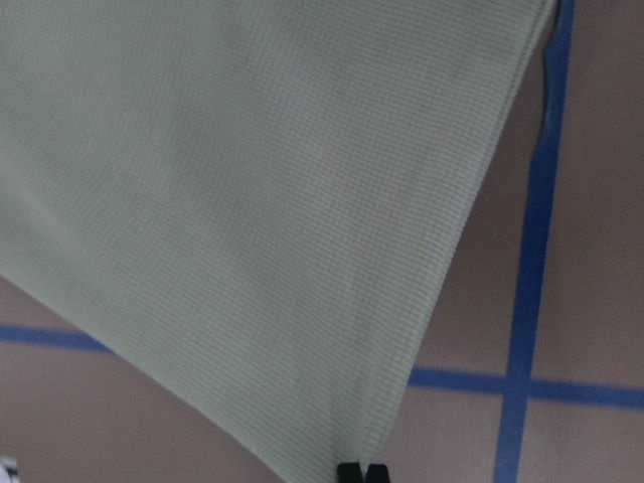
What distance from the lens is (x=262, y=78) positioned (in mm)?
193

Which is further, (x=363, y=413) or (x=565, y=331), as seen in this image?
(x=565, y=331)

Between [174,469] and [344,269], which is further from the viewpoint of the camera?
[174,469]

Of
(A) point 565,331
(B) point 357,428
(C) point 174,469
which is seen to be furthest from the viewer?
(C) point 174,469

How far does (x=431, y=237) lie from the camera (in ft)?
0.578

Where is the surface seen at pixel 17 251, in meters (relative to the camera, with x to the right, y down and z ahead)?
(-0.146, 0.005, 0.221)

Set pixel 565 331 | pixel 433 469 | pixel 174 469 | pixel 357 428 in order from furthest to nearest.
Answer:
1. pixel 174 469
2. pixel 433 469
3. pixel 565 331
4. pixel 357 428

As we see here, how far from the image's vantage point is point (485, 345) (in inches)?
7.76

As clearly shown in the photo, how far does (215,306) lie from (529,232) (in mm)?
131

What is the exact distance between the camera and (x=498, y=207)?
18.7 centimetres

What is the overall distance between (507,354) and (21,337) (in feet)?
0.781

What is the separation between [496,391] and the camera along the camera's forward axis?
19.9cm

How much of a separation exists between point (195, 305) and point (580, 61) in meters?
0.178

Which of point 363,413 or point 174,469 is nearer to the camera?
point 363,413

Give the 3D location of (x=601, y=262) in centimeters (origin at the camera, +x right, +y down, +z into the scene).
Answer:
(11.0, 0.9, 18.4)

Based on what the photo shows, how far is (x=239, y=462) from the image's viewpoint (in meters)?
0.227

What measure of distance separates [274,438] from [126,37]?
0.589 ft

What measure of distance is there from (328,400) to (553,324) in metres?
0.098

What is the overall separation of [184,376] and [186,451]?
6.4cm

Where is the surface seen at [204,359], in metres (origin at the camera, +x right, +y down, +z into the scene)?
(-0.048, 0.049, 0.190)

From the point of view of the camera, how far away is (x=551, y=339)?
0.192m

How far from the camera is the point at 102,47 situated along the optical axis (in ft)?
0.679

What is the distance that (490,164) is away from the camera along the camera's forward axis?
184 mm
